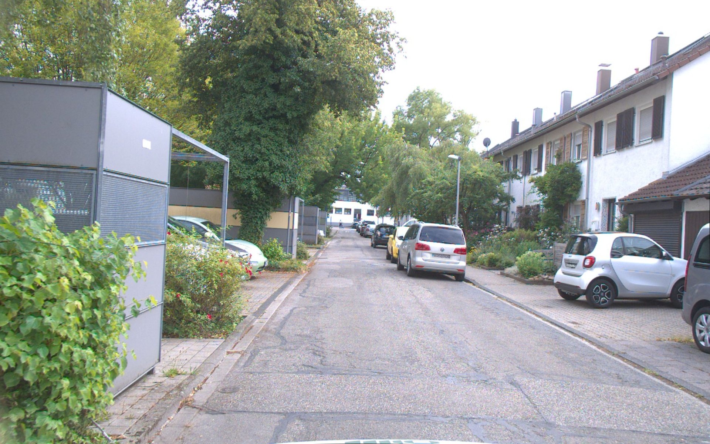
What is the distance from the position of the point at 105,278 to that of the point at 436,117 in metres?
76.3

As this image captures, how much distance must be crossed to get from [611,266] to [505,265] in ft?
23.9

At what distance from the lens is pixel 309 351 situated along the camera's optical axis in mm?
7145

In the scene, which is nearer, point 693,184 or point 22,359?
point 22,359

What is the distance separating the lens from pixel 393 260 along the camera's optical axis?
24306 millimetres

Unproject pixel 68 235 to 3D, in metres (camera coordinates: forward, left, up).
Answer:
(4.03, 1.97, -0.11)

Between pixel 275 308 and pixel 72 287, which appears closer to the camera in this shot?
pixel 72 287

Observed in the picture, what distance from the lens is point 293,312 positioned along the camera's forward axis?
33.6 feet

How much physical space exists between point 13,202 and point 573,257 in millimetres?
11652

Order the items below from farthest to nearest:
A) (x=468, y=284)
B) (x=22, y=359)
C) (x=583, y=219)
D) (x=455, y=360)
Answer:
(x=583, y=219), (x=468, y=284), (x=455, y=360), (x=22, y=359)

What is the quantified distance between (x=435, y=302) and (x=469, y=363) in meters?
5.25

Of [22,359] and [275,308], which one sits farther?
[275,308]

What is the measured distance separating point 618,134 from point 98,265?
2052 centimetres

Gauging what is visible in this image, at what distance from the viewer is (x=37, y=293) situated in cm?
268

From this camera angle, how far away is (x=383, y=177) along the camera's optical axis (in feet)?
178

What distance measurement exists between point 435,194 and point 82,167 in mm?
27887

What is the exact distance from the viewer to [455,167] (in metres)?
33.6

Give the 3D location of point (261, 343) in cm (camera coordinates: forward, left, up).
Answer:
(759, 126, -152)

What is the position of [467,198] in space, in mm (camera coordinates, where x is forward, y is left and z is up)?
(29114, -5224, 933)

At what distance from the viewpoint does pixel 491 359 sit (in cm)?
708

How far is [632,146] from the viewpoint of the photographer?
64.5 feet

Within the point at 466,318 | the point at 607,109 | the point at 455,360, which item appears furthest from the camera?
the point at 607,109

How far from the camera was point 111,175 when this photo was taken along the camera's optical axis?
166 inches
